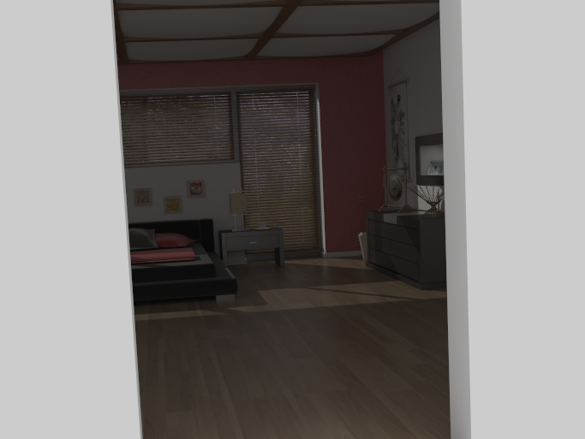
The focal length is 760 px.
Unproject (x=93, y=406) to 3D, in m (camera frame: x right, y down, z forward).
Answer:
(-0.68, 0.64, 2.55)

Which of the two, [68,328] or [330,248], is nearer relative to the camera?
[68,328]

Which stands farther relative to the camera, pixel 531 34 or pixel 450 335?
pixel 450 335

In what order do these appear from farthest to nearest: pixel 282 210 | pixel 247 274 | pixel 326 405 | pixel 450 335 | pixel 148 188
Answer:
1. pixel 282 210
2. pixel 148 188
3. pixel 247 274
4. pixel 326 405
5. pixel 450 335

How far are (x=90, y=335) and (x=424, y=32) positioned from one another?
6.11 m

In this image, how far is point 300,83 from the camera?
909 centimetres

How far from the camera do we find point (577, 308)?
9.35ft

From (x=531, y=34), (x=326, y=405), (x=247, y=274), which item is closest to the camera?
(x=531, y=34)

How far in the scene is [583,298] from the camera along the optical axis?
9.36 ft

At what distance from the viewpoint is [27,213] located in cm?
248

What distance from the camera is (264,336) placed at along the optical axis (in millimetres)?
5022

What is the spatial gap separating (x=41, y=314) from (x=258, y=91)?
6.94 m

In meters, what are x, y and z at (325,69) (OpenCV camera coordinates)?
(0.38, -1.78, 9.12)

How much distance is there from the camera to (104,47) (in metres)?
2.49

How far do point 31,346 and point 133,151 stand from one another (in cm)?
664

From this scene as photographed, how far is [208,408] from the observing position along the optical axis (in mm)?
3528

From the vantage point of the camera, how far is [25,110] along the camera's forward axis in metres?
2.46

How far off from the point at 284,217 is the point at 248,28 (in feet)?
10.1

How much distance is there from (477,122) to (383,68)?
21.9 feet

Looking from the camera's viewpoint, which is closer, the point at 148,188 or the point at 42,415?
the point at 42,415

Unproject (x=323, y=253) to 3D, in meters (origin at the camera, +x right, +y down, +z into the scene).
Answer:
(0.37, 0.42, 9.29)

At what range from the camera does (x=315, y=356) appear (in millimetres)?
4442

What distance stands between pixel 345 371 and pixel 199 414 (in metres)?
0.96
